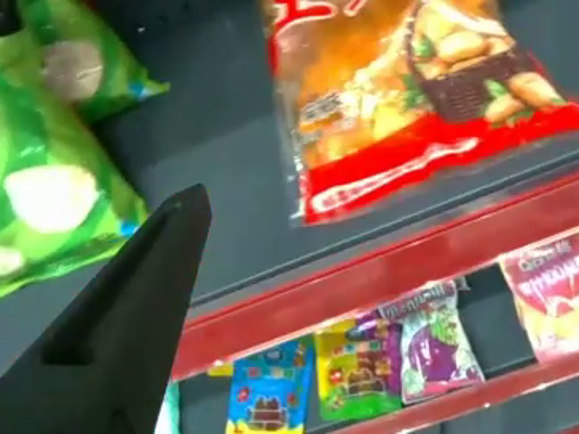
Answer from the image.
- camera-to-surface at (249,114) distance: 42.1 centimeters
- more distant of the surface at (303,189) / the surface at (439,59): the surface at (303,189)
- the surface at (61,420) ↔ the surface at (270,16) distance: 30.4 centimeters
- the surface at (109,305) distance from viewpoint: 9.4 centimeters
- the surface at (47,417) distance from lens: 7.5 centimeters
